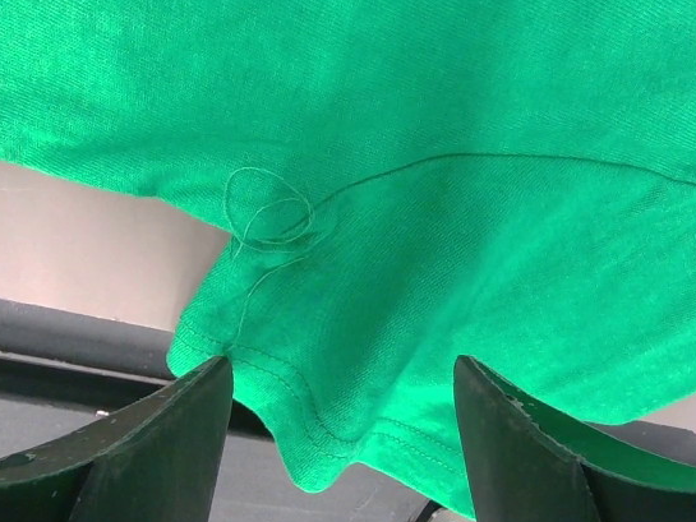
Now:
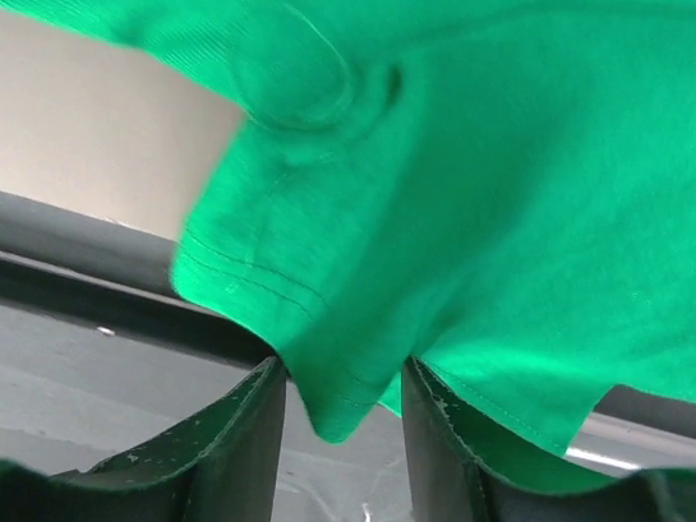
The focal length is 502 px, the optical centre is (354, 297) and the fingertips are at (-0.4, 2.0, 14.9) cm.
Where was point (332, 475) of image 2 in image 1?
out of view
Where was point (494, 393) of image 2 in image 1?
[449, 439]
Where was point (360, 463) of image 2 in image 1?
[334, 510]
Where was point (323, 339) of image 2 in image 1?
[298, 401]
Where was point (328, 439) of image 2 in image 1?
[306, 488]
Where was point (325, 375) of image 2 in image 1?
[302, 432]
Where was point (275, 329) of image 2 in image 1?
[256, 397]
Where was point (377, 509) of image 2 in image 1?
out of view
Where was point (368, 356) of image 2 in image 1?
[340, 415]
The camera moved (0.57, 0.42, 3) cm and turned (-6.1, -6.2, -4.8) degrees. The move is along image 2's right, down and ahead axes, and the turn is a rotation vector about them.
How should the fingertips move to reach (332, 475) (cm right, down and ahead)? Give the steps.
Match in image 1: out of view, so can't triangulate
Depth ≈ 18.9 cm
Right of the camera = (x − centre x) × depth ÷ focal length = (332 − 354) × 18.9 ÷ 502 = -0.8 cm
Down from the camera = (y − centre y) × depth ÷ focal length = (475 − 297) × 18.9 ÷ 502 = 6.7 cm
From the fingertips = (right, down, depth) − fingertips = (-0.8, 6.7, 18.9) − (-0.4, 2.0, 14.9) = (-0.4, 4.7, 4.0) cm
Would the fingertips close on that exact spot? no
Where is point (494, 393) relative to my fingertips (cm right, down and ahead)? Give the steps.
Match in image 1: (449, 439)
Lens distortion: small
With the camera's turn undone = (449, 439) rotated by (6.1, 6.2, 4.8) degrees = (493, 395)
Parallax in y = 395 − 393 = 2 px, too small to triangulate
Depth ≈ 15.6 cm
Right of the camera = (x − centre x) × depth ÷ focal length = (494 − 354) × 15.6 ÷ 502 = 4.4 cm
Down from the camera = (y − centre y) × depth ÷ focal length = (393 − 297) × 15.6 ÷ 502 = 3.0 cm
From the fingertips = (right, down, depth) − fingertips = (4.4, 3.0, 15.6) − (-0.4, 2.0, 14.9) = (4.8, 1.0, 0.7) cm
Would the fingertips close on that exact spot? maybe
